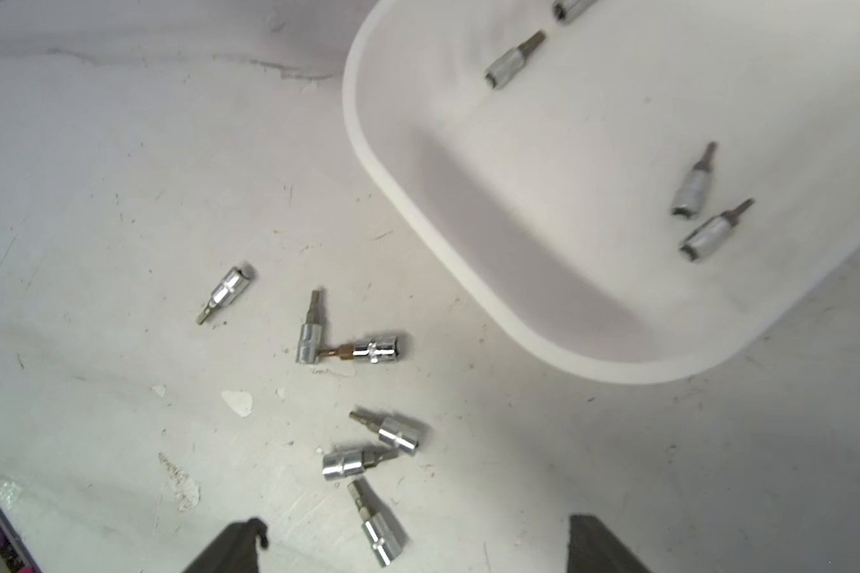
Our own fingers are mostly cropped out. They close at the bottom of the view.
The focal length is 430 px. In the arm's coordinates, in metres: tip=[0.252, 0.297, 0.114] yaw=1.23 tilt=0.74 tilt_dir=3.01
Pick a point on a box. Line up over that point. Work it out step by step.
Box: at (595, 177)
Going straight down, the gripper lands at: (451, 480)
Error right in the image ≈ 0.070 m
Error up in the image ≈ 0.127 m
Image right, in the arm's axes = (cos(yaw), sin(yaw)) = (cos(1.23), sin(1.23)) = (0.334, 0.942)
Image up, in the arm's axes = (-sin(yaw), cos(yaw)) = (-0.942, 0.334)
Move = error right × image right + error up × image up = 0.070 × (0.334, 0.942) + 0.127 × (-0.942, 0.334) = (-0.096, 0.108) m
Goal = tip + move = (0.252, 0.297) + (-0.096, 0.108) = (0.156, 0.405) m
Distance to move = √((-0.096)² + 0.108²) = 0.144 m
Already lined up (within 0.02 m)? 0.144 ≥ 0.02, so no
